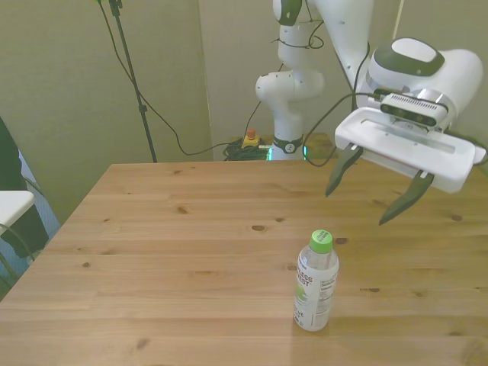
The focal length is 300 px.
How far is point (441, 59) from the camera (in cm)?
47.8
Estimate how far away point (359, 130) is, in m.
0.486
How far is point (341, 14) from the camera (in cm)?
61.8
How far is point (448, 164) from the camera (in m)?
0.405
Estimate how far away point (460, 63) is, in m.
0.477
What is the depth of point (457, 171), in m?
0.395
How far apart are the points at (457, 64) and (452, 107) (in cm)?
8.6
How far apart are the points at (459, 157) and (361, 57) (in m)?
0.347
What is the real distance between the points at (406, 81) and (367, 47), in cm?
21.4
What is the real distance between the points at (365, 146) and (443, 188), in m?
0.121
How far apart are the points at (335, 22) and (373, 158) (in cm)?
34.0
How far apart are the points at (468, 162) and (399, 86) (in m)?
0.176
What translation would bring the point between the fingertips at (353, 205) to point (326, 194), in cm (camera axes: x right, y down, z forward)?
-3.0, -1.5, 3.1
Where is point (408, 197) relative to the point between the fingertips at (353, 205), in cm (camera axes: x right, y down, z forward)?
6.5, -1.2, -2.7
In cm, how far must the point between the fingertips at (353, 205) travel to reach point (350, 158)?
8.0
